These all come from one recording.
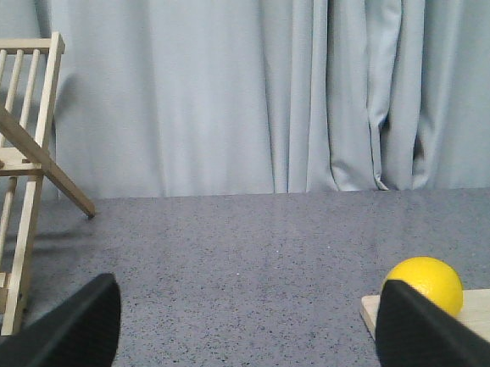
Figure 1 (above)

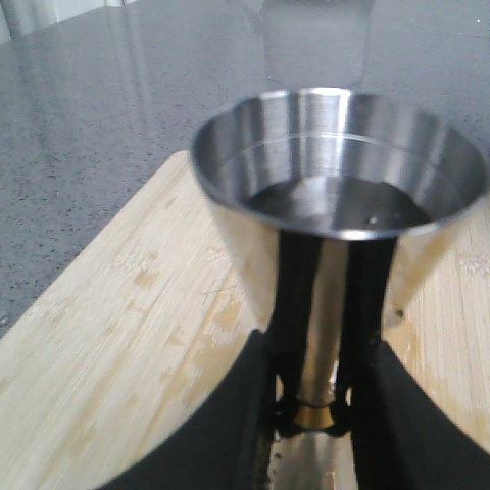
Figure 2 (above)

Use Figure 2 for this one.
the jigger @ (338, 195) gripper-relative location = right: 0.5cm; up: 4.1cm; forward: 0.1cm
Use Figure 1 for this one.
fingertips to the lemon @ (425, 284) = 30.1cm
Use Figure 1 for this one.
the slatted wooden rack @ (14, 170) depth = 46.3cm
